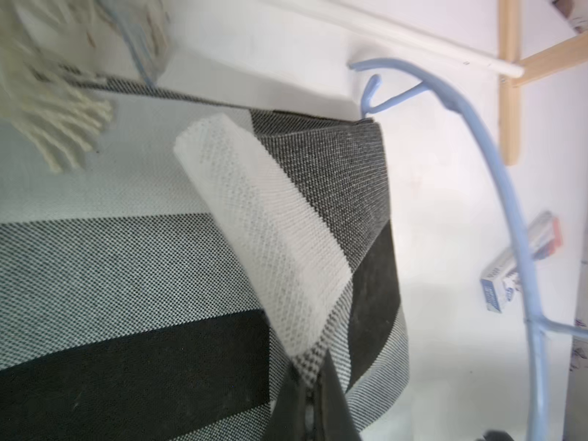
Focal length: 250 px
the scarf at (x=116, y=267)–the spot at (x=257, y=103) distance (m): 0.146
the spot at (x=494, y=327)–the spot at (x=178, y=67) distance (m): 0.457
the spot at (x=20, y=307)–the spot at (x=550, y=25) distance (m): 0.678
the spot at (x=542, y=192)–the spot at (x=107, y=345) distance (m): 0.557
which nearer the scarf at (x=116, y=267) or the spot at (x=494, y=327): scarf at (x=116, y=267)
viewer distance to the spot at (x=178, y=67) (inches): 7.1
